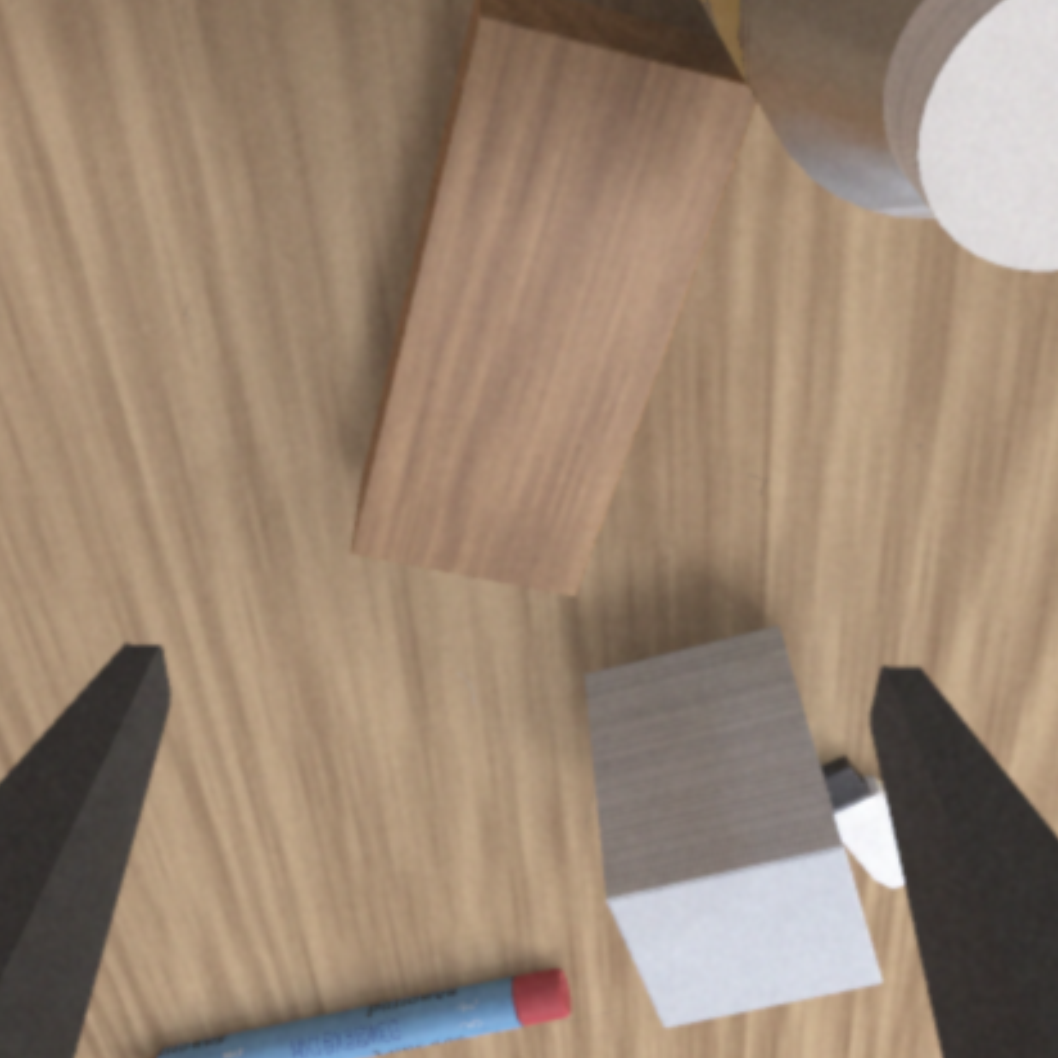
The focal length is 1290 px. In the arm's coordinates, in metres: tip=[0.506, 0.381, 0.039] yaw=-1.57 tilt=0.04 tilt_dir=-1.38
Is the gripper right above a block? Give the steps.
Block: at (545, 283)
Where the gripper would land: (507, 338)
Error right in the picture ≈ 0.007 m
Error up in the picture ≈ 0.011 m
Picture right, in the arm's axes = (cos(yaw), sin(yaw)) = (cos(-1.57), sin(-1.57)) = (0.001, -1.000)
Picture up, in the arm's axes = (-sin(yaw), cos(yaw)) = (1.000, 0.001)
Move = error right * picture right + error up * picture up = 0.007 * (0.001, -1.000) + 0.011 * (1.000, 0.001) = (0.011, -0.007) m
Goal = tip + move = (0.506, 0.381) + (0.011, -0.007) = (0.517, 0.374) m
Length of the move = sqrt(0.011^2 + (-0.007)^2) = 0.013 m
Lined up (within 0.02 m)? 0.013 < 0.02, so yes
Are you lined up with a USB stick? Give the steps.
USB stick: at (864, 820)
Where the gripper would land: (507, 338)
Error right in the picture ≈ 0.094 m
Error up in the picture ≈ -0.150 m
Picture right, in the arm's axes = (cos(yaw), sin(yaw)) = (cos(-1.57), sin(-1.57)) = (0.001, -1.000)
Picture up, in the arm's axes = (-sin(yaw), cos(yaw)) = (1.000, 0.001)
Move = error right * picture right + error up * picture up = 0.094 * (0.001, -1.000) + (-0.150) * (1.000, 0.001) = (-0.150, -0.094) m
Goal = tip + move = (0.506, 0.381) + (-0.150, -0.094) = (0.356, 0.287) m
Length of the move = sqrt((-0.150)^2 + (-0.094)^2) = 0.177 m
Lined up (within 0.02 m)? 0.177 >= 0.02, so no
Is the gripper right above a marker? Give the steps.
Marker: at (391, 1025)
Where the gripper would land: (507, 338)
Error right in the picture ≈ -0.030 m
Error up in the picture ≈ -0.233 m
Picture right, in the arm's axes = (cos(yaw), sin(yaw)) = (cos(-1.57), sin(-1.57)) = (0.001, -1.000)
Picture up, in the arm's axes = (-sin(yaw), cos(yaw)) = (1.000, 0.001)
Move = error right * picture right + error up * picture up = -0.030 * (0.001, -1.000) + (-0.233) * (1.000, 0.001) = (-0.233, 0.030) m
Goal = tip + move = (0.506, 0.381) + (-0.233, 0.030) = (0.273, 0.411) m
Length of the move = sqrt((-0.233)^2 + 0.030^2) = 0.235 m
Lined up (within 0.02 m)? 0.235 >= 0.02, so no
